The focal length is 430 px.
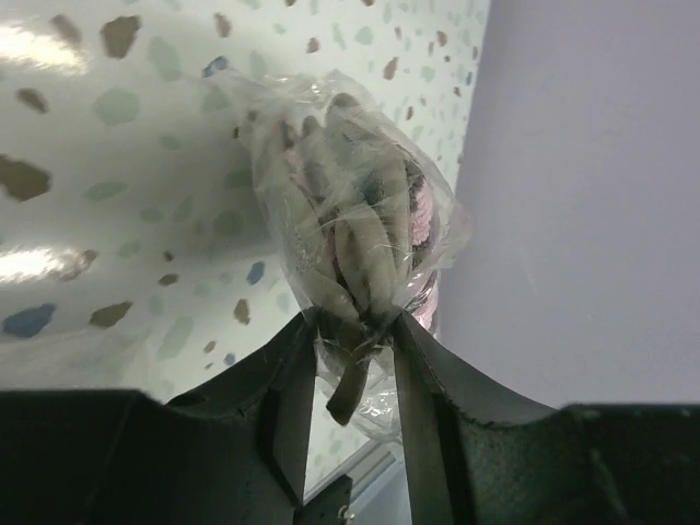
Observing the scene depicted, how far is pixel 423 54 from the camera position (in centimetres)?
36.6

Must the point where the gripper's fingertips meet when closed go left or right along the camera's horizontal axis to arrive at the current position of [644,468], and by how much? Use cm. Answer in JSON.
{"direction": "right", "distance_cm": 2.2}

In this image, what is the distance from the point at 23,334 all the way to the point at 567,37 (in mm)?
514

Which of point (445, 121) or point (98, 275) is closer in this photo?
point (98, 275)

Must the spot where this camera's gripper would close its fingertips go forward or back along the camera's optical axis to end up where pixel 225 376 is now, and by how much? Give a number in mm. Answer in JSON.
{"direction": "back", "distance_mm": 61}

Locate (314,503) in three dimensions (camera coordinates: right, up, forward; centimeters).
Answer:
(-4.1, -21.8, 39.7)

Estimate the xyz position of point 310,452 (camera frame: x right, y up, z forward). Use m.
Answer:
(-0.043, -0.161, 0.377)

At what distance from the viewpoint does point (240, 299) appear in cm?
26.3

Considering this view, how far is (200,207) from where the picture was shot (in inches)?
8.79

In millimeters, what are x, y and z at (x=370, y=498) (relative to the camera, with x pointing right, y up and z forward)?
(14, -273, 510)

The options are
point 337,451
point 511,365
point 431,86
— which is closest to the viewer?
point 431,86

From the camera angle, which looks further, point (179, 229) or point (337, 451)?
point (337, 451)

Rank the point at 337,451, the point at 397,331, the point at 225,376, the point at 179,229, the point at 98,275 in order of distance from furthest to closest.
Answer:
the point at 337,451, the point at 179,229, the point at 98,275, the point at 397,331, the point at 225,376

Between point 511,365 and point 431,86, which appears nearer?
point 431,86

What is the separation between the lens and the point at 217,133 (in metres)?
0.22

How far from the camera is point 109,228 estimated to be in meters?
0.19

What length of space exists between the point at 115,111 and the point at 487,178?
0.42 m

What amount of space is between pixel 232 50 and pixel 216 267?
11.3cm

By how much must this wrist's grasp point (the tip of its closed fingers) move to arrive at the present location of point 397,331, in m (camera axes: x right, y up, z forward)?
(0.013, -0.001, -0.018)

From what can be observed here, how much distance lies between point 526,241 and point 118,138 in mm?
429

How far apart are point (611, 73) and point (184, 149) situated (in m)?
0.42

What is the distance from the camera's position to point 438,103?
411mm

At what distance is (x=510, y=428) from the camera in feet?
0.14

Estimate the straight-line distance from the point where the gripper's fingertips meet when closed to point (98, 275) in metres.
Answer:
0.12

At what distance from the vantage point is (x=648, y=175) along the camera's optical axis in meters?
0.42

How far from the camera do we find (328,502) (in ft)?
1.35

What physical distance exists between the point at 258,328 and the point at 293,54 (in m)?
0.17
